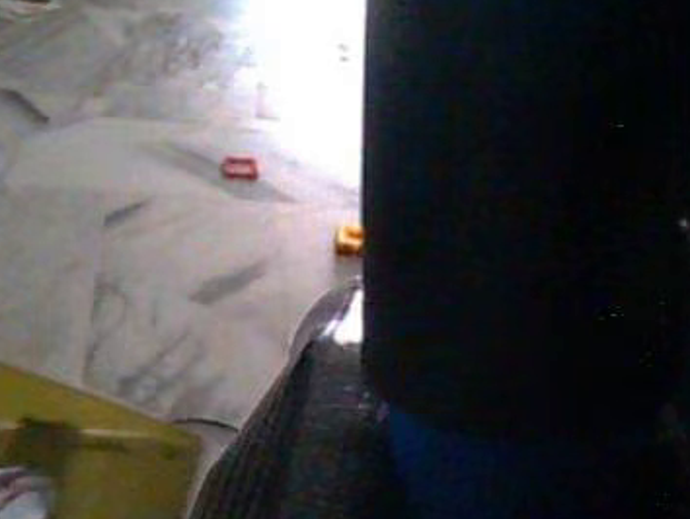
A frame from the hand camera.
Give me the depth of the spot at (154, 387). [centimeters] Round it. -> 112
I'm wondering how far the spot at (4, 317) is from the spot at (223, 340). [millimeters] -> 316
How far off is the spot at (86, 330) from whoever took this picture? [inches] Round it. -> 47
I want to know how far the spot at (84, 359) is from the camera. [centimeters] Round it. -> 115
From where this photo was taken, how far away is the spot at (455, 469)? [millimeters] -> 61
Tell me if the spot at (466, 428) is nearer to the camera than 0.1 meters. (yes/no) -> yes
